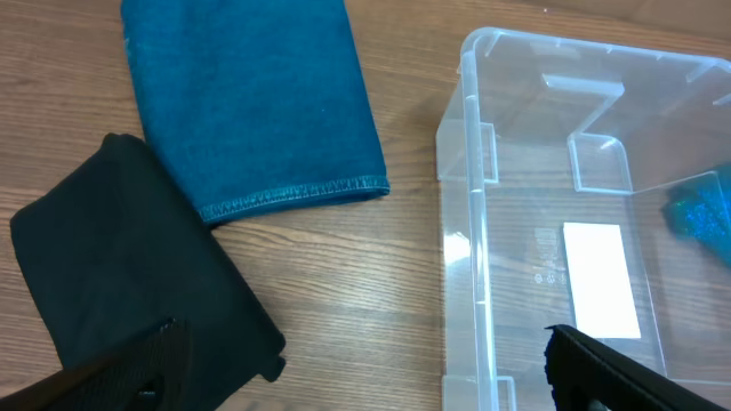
> Tell me the distance between the camera and the spot at pixel (x=114, y=70). Use centimeters.
40.6
> In the actual world, the spot at pixel (x=114, y=70) is how far from the spot at pixel (x=531, y=351)? Use centimeters.
53.9
> Which is further into the scene, the spot at pixel (x=161, y=163) or the spot at pixel (x=531, y=351)?
spot at pixel (x=531, y=351)
> Compute the depth of the spot at pixel (x=459, y=356) in camera coordinates. Use centimeters.
33.0
> Find the depth of the spot at pixel (x=281, y=83). Use centimeters.
36.0
> Depth to the spot at pixel (x=496, y=317), please. Use centimeters.
38.2
> Compute the depth of the spot at pixel (x=328, y=391) in camera coordinates. Use centimeters.
34.1
